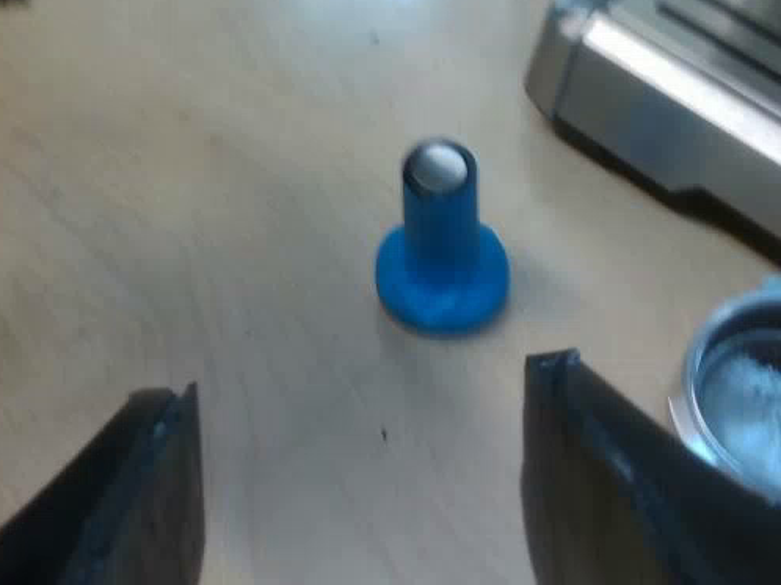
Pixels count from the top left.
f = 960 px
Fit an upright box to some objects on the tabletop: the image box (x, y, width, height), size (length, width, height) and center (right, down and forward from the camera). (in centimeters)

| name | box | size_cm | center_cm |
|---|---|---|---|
| blue plastic tamper | [375, 140, 135, 197] | [4.7, 3.8, 7.0] | [1.8, -1.4, 33.5] |

